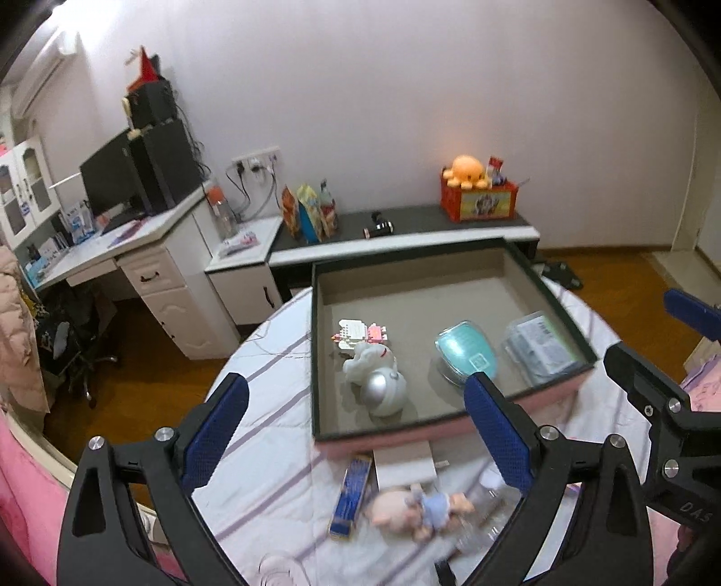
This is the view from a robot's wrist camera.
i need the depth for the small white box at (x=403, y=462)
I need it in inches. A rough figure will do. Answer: 8 in.
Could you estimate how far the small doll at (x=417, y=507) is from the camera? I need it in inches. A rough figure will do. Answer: 6 in.
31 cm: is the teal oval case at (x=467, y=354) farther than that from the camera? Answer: No.
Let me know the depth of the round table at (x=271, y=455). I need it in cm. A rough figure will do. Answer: 23 cm.
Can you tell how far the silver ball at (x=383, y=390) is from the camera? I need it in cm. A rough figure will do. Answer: 23 cm.
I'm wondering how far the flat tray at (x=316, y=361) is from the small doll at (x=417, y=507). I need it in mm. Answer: 164 mm.
